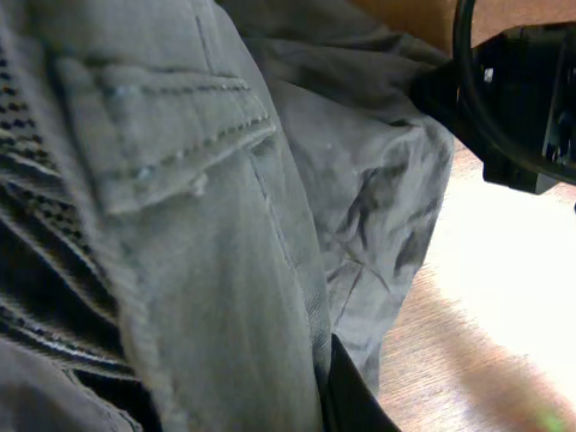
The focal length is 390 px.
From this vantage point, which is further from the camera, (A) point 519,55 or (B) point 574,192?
(B) point 574,192

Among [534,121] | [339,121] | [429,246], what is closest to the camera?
[534,121]

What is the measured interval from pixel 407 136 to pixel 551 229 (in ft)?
0.504

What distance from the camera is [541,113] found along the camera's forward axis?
0.150 metres

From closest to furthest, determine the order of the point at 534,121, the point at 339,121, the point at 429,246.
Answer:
1. the point at 534,121
2. the point at 339,121
3. the point at 429,246

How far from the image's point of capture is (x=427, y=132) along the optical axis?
0.822 feet

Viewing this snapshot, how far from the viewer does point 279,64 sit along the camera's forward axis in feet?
0.789

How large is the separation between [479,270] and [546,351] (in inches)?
4.19

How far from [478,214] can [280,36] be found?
0.619 feet

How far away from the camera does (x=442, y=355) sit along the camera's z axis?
30.5cm

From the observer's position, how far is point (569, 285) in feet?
1.014

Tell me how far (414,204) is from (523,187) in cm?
10.1

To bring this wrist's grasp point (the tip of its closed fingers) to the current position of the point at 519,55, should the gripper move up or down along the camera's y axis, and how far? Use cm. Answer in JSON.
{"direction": "up", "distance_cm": 10.0}

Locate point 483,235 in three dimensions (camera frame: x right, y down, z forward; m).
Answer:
(0.149, 0.015, 0.289)

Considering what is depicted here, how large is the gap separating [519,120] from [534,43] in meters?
0.030

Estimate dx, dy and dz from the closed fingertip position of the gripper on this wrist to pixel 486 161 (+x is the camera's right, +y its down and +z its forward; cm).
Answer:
(9.0, -6.0, 8.3)

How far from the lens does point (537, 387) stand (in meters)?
0.326

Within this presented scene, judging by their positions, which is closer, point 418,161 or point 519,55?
point 519,55

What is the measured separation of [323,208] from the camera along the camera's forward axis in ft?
0.818

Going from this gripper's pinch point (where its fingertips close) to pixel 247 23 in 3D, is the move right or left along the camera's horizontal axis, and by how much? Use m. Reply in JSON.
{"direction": "left", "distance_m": 0.028}

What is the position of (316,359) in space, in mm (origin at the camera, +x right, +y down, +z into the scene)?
(6, 29, 77)

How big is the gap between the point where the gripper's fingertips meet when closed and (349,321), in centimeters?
18.4

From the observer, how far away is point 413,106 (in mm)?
246

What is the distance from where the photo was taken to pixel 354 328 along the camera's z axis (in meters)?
0.274

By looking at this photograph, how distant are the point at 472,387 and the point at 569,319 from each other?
0.101m

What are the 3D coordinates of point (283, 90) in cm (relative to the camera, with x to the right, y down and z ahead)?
(-0.2, -7.7, 23.9)

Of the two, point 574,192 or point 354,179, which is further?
point 574,192
